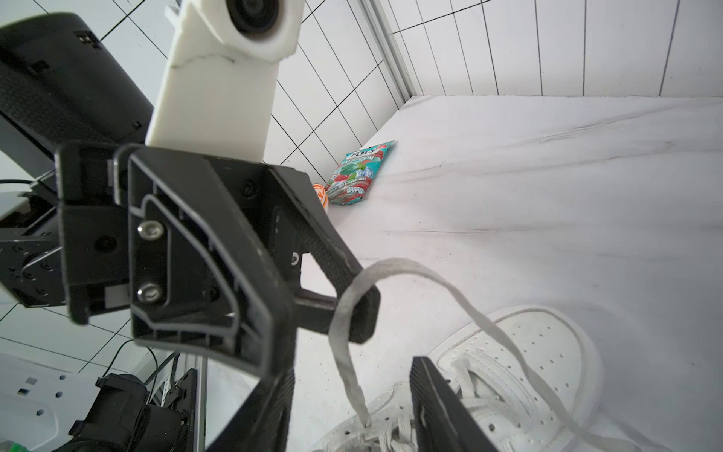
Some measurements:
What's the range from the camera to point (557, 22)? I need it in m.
0.332 metres
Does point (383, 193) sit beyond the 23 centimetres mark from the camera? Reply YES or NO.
YES
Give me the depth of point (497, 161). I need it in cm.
36.3 centimetres
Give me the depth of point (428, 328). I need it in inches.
11.0 inches
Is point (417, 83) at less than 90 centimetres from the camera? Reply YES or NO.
YES
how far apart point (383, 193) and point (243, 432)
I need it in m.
0.432 metres
